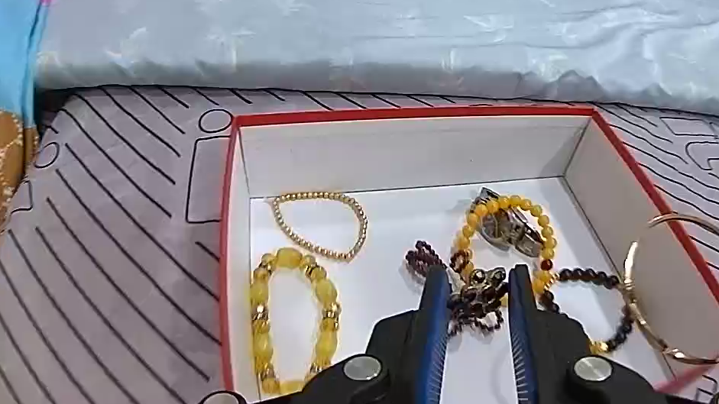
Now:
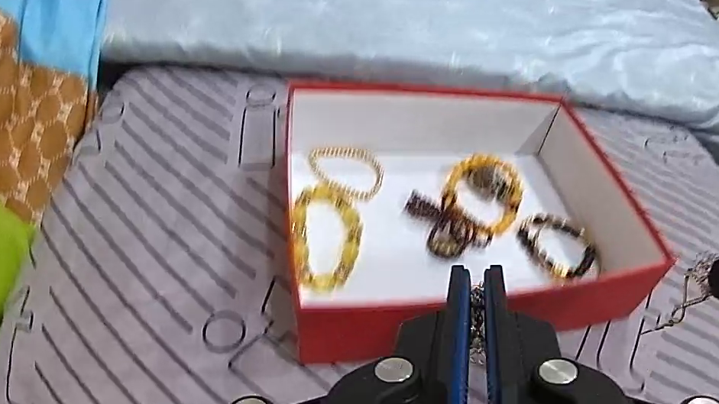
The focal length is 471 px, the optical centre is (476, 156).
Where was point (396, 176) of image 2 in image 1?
[386, 222]
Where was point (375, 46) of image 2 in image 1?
[354, 49]
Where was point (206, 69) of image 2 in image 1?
[154, 89]
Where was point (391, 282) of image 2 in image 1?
hidden
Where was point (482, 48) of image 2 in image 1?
[488, 41]
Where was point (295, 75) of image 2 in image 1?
[257, 93]
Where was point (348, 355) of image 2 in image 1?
out of view
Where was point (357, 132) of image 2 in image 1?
[331, 170]
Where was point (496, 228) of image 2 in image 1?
hidden
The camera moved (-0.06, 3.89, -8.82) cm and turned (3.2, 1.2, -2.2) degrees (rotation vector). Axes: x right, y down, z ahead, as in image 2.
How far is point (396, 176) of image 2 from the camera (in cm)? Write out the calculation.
Match in image 1: (386, 222)
Lens distortion: small
Without the rotation = (386, 222) rotated by (-3.2, -1.2, 2.2) degrees = (372, 246)
Disparity in y = 246 - 176 = 70 px
Pixels from centre = 246 - 156 = 90 px
Depth = (focal length × move down - pixels from centre × move ahead) / disparity = (471 × 3.89 - 90 × (-8.82)) / 70 = (1832.19 - (-793.8)) / 70 = 2625.99 / 70 = 37.5 cm
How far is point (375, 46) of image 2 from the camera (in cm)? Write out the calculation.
Match in image 1: (354, 49)
Lens distortion: small
Without the rotation = (354, 49) rotated by (-3.2, -1.2, 2.2) degrees = (349, 71)
Disparity in x = 349 - 375 = -26 px
Pixels from centre = 349 - 476 = -127 px
Depth = (focal length × move right - pixels from centre × move ahead) / disparity = (471 × (-0.06) - (-127) × (-8.82)) / (-26) = (-28.26 - 1120.14) / (-26) = -1148.4 / (-26) = 44.2 cm
